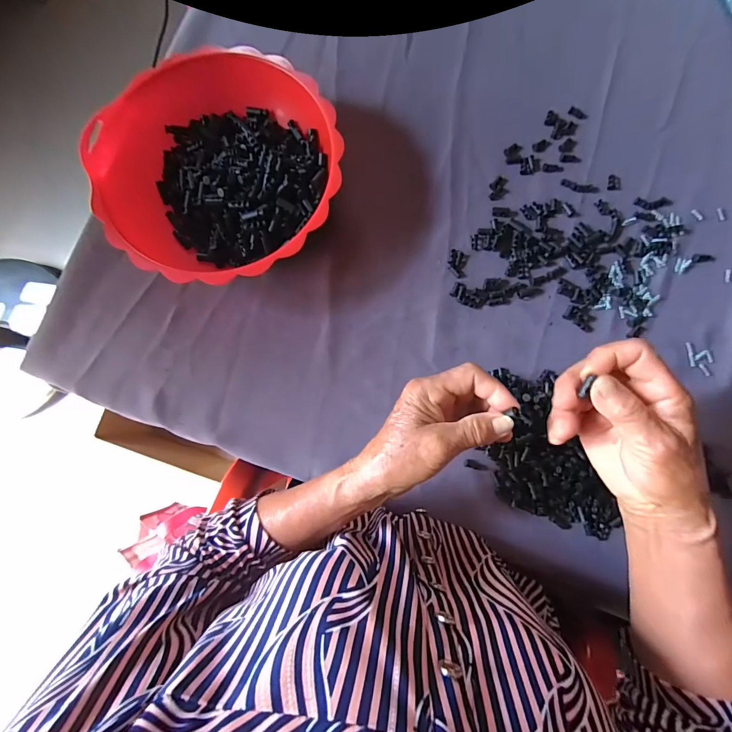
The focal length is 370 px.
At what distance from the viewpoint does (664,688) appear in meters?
0.274

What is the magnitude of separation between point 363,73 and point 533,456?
0.478 metres

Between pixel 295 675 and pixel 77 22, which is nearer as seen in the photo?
pixel 295 675

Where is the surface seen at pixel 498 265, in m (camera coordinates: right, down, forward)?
(0.145, -0.110, 0.405)

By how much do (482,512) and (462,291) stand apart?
233 mm

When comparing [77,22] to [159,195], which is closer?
[159,195]

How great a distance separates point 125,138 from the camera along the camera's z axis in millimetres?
369

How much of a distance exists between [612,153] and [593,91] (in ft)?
0.270

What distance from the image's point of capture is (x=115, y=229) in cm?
35.2

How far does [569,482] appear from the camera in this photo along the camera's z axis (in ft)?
1.189

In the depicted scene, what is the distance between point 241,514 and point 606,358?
297 millimetres

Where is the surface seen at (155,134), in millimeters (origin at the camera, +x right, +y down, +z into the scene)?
(-223, -245, 390)

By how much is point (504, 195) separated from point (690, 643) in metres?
0.426

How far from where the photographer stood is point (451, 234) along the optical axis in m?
0.414

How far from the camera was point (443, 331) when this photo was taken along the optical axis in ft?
1.307

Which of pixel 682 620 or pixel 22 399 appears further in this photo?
pixel 22 399

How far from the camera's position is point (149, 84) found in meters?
0.368

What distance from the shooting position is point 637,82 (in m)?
0.436

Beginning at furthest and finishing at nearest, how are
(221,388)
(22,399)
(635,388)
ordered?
(22,399) > (221,388) > (635,388)

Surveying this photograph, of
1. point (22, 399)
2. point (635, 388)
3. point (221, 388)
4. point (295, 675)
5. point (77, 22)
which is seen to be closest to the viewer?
point (295, 675)

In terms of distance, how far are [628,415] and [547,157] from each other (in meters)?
0.328

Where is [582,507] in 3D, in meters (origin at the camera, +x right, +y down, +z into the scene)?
(0.215, 0.140, 0.366)

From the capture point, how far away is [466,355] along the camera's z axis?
0.395 meters
